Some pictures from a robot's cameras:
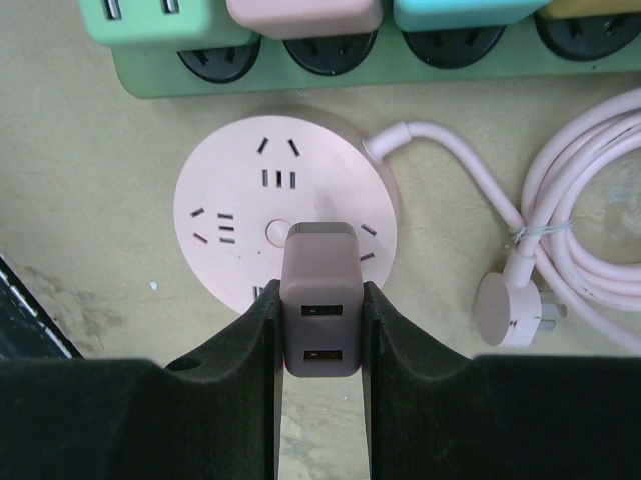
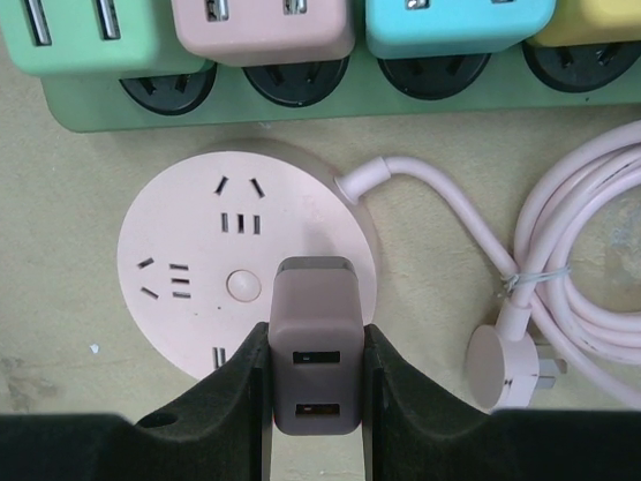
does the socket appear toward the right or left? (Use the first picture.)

right

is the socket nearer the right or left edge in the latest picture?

left

